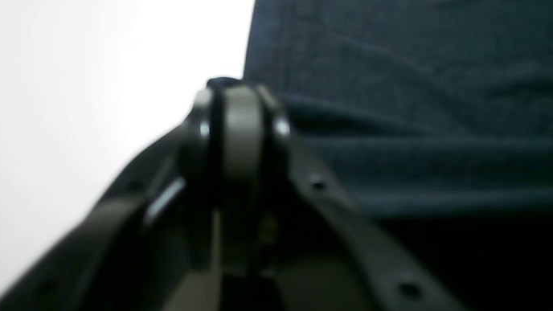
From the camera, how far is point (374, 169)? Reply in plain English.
The depth of point (374, 169) is 20.7 centimeters.
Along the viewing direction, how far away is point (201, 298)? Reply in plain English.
Along the camera's viewing axis, point (201, 298) is 15.8 centimeters out.
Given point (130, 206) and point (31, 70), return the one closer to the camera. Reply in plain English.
Depth-wise, of point (130, 206) and point (31, 70), the nearer is point (130, 206).
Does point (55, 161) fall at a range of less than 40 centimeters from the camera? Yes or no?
yes
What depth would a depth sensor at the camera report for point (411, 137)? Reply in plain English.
The distance between the lens and point (411, 137) is 22.0 centimeters.
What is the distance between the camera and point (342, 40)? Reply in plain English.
Point (342, 40) is at a depth of 23.9 centimeters.
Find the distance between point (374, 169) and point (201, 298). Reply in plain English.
Going straight from point (374, 169) to point (201, 298) covers 9.9 centimeters.
